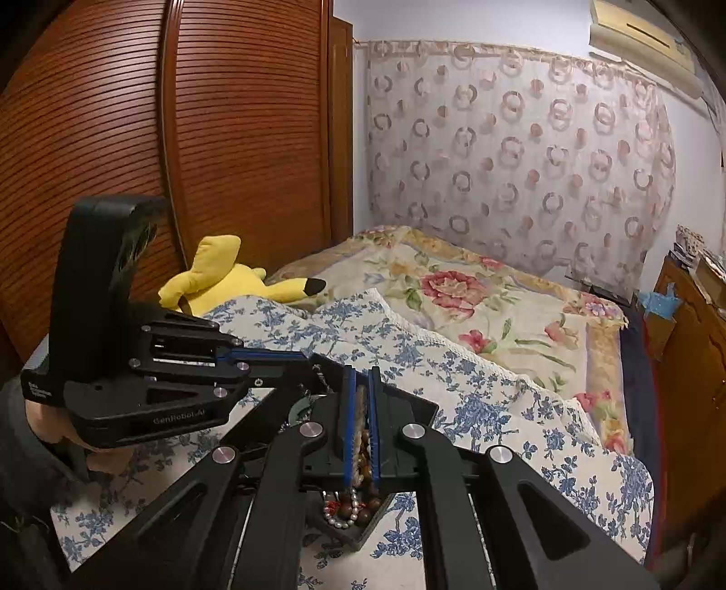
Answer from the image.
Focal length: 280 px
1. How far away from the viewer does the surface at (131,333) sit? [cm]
~11.9 centimeters
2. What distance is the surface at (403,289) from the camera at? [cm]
~99.9 centimeters
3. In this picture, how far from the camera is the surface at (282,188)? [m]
~1.013 meters
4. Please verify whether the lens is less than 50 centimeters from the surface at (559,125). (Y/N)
N
